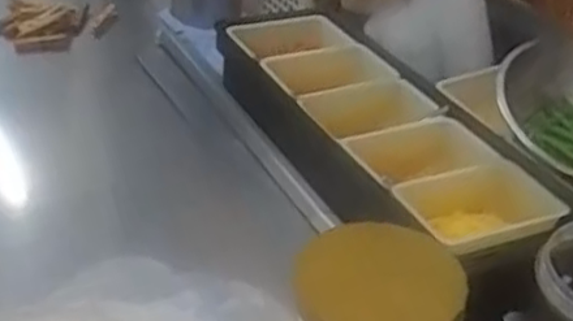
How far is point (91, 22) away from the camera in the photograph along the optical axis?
1.175m

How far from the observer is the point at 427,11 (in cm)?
93.0

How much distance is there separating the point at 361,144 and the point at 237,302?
0.779 feet

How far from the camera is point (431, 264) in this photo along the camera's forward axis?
0.615 m

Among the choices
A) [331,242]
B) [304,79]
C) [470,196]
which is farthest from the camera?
[304,79]

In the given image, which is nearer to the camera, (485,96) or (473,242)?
(473,242)

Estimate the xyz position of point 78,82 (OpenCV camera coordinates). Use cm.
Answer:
(-31.7, -12.0, 121.0)

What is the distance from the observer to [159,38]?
43.68 inches

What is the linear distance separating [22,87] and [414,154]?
702 mm

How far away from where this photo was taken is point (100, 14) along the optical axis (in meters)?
1.166

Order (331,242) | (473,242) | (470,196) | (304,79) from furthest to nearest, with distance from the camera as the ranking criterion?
(304,79) → (470,196) → (473,242) → (331,242)

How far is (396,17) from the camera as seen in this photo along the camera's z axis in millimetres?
960

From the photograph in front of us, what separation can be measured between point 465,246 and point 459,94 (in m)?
0.248

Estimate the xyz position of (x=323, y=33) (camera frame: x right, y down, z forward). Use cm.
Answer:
(4.4, -15.6, 100.6)

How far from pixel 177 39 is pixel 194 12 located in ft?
0.286

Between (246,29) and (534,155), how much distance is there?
37.8 centimetres

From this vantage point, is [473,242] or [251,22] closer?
[473,242]

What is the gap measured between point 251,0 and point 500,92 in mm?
507

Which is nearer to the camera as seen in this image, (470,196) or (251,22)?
(470,196)

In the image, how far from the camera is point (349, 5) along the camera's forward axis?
1.053 metres

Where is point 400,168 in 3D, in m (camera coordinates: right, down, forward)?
(0.115, 0.009, 0.833)

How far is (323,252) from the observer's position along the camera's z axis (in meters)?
0.592

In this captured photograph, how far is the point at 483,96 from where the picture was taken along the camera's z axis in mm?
881
